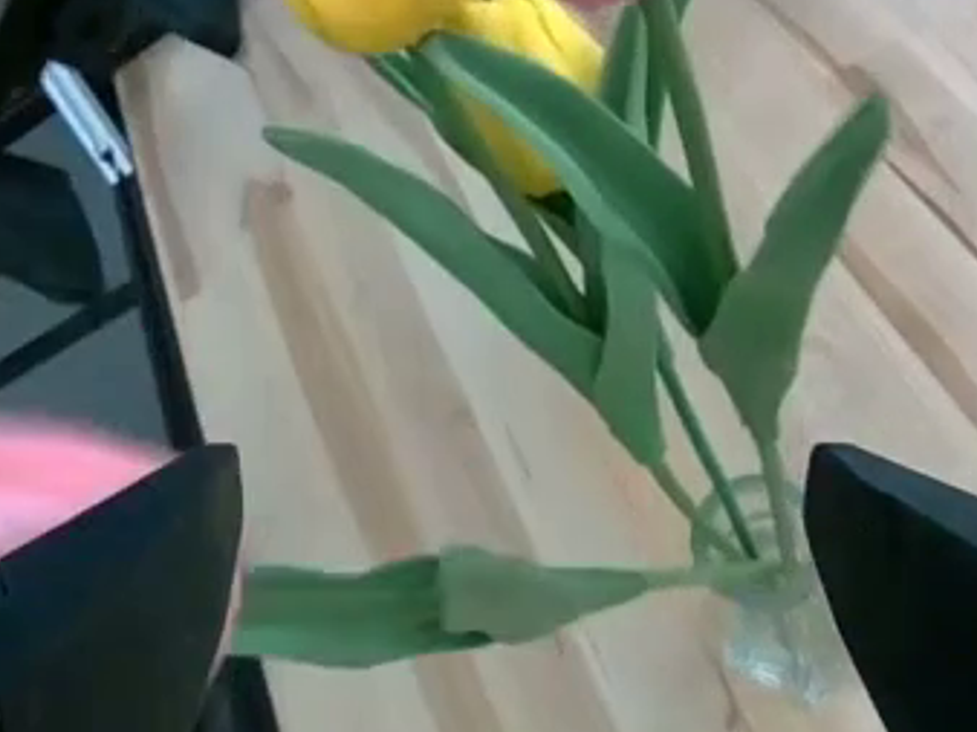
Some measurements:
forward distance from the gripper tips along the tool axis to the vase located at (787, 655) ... 7.5 in
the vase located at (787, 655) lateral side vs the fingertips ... Right
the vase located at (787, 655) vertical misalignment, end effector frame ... Down by 7.2 in
